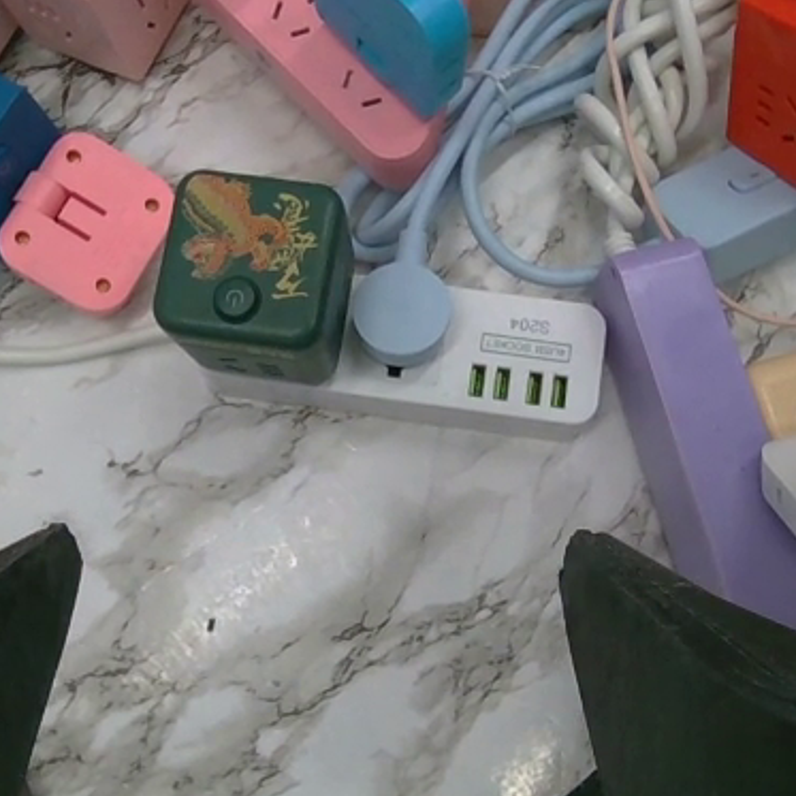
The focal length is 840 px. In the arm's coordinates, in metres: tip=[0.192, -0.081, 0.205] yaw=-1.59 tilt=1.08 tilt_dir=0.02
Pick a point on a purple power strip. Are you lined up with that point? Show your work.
Purple power strip: at (686, 395)
Spot straight below the gripper: (376, 594)
Offset right in the picture ≈ 0.110 m
Offset up in the picture ≈ 0.065 m
Picture right, in the arm's axes = (cos(yaw), sin(yaw)) = (cos(-1.59), sin(-1.59)) = (-0.019, -1.000)
Picture up, in the arm's axes = (-sin(yaw), cos(yaw)) = (1.000, -0.019)
Move = offset right × picture right + offset up × picture up = 0.110 × (-0.019, -1.000) + 0.065 × (1.000, -0.019) = (0.063, -0.111) m
New position = tip + move = (0.192, -0.081) + (0.063, -0.111) = (0.255, -0.192) m
Length of the move = √(0.063² + (-0.111)²) = 0.128 m
Lined up (within 0.02 m)? 0.128 ≥ 0.02, so no
